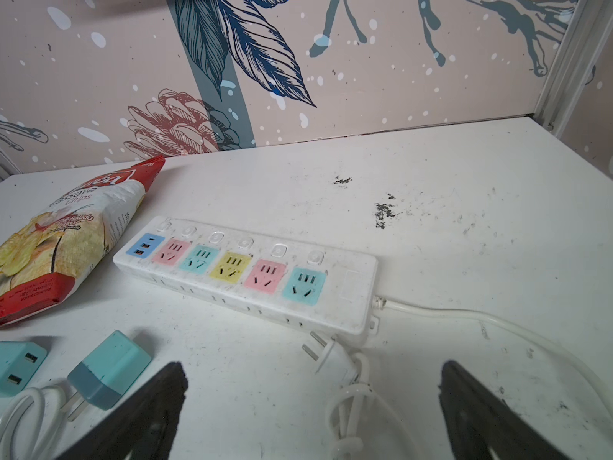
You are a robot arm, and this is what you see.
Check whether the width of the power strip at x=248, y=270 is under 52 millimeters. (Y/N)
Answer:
N
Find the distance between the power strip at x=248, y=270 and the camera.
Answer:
262 millimeters.
